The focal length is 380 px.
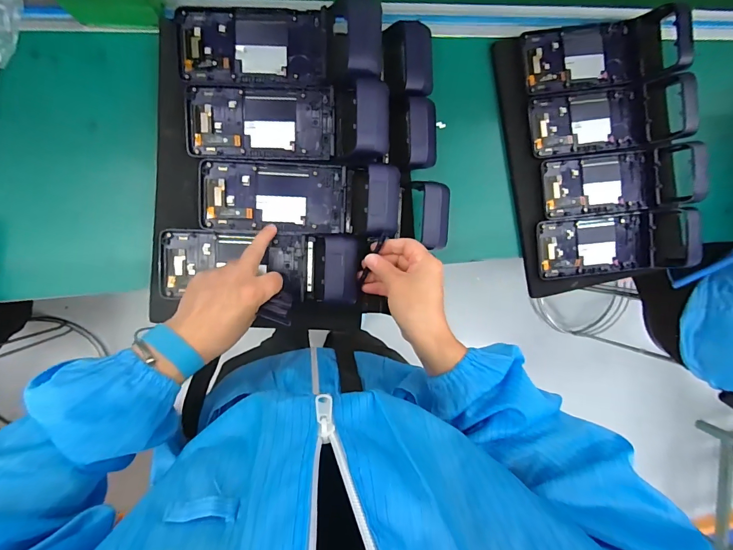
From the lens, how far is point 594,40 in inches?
20.06

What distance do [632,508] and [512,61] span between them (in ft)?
1.64

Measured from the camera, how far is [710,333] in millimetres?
739

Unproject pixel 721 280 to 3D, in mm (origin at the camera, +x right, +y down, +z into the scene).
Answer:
(677, 10, 715)

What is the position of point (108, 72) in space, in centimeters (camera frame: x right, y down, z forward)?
(-30.5, -23.9, 44.3)

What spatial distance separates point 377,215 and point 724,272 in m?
0.73

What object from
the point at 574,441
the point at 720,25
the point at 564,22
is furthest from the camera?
the point at 720,25

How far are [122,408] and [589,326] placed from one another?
1.52 meters

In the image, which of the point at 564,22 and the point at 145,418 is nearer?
the point at 145,418

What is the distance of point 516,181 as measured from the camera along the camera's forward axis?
1.674 ft

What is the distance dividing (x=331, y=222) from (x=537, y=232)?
286 mm

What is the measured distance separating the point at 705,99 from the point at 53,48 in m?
0.88

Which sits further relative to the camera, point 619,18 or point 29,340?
point 29,340

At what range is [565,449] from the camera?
1.013ft

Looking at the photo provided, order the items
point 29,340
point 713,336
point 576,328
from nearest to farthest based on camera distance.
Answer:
point 713,336
point 29,340
point 576,328

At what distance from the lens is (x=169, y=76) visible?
42.4 centimetres

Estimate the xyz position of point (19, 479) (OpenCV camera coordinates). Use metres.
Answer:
(-0.232, 0.137, 0.251)

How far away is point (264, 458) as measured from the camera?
0.683 feet

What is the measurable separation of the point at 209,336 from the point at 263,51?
12.66 inches

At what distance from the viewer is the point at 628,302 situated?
4.512 feet

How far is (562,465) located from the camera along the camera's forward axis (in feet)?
0.98

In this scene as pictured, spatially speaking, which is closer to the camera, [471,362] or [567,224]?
[471,362]

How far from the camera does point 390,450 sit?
199mm
